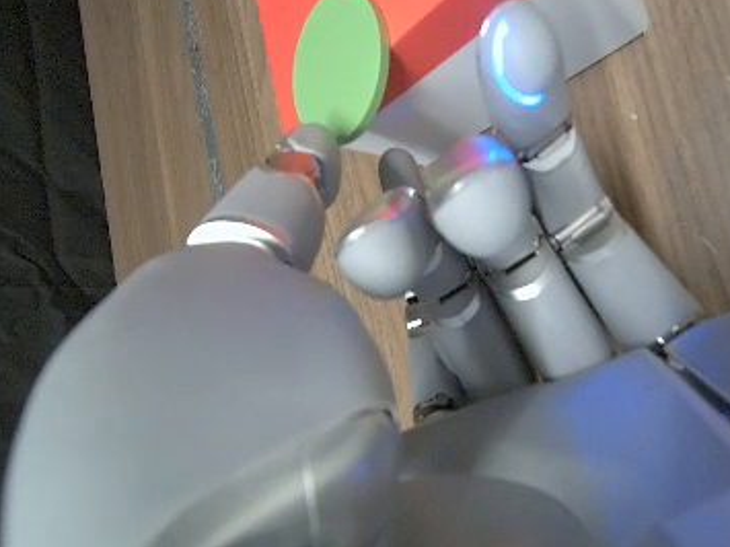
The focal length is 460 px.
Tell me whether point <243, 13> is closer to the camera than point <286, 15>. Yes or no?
No.
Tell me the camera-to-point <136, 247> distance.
21.2 inches.
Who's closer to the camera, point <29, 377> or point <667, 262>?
Point <667, 262>.
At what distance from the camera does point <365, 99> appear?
4.8 inches.
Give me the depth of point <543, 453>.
2.5 inches.
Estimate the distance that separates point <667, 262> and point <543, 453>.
4.8 inches.
